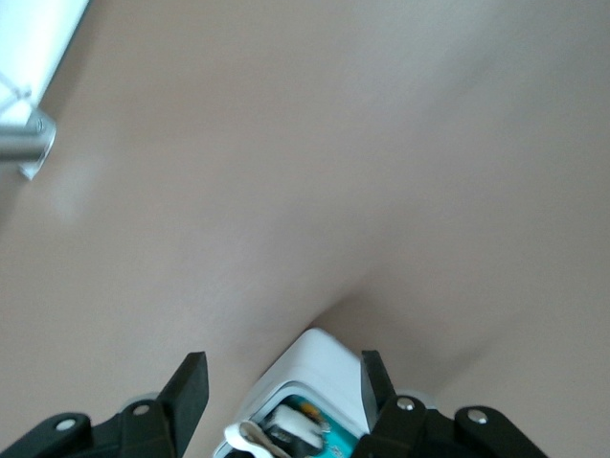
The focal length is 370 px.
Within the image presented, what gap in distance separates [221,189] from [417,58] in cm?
24.4

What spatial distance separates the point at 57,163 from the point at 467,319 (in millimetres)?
510

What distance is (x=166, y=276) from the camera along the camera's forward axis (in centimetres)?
45.4

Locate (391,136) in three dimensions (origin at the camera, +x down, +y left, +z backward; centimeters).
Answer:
(-9.4, -8.8, -37.8)

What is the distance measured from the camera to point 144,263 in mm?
455

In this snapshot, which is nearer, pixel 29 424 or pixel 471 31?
pixel 471 31

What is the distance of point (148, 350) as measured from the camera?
1.582ft

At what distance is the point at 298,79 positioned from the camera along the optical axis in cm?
38.0

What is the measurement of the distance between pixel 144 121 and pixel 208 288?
206 millimetres

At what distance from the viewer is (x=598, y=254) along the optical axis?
1.217ft

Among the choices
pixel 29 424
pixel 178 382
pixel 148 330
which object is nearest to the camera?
pixel 178 382

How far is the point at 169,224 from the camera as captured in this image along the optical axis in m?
0.439

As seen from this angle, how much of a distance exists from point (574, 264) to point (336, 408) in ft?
0.929

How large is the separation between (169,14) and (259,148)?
0.541 feet

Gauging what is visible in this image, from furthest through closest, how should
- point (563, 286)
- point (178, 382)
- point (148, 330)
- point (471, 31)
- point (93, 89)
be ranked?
point (148, 330)
point (93, 89)
point (563, 286)
point (471, 31)
point (178, 382)

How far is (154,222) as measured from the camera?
441 millimetres

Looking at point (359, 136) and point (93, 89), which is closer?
point (359, 136)

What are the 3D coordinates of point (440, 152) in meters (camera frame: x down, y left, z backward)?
(-0.077, -0.138, -0.374)

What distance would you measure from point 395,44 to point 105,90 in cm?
31.6

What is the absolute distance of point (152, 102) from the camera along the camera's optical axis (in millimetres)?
409

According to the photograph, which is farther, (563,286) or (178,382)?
(563,286)

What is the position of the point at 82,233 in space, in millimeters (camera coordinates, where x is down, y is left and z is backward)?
(5, 276, -459)

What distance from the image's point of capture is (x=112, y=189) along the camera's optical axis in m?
0.440
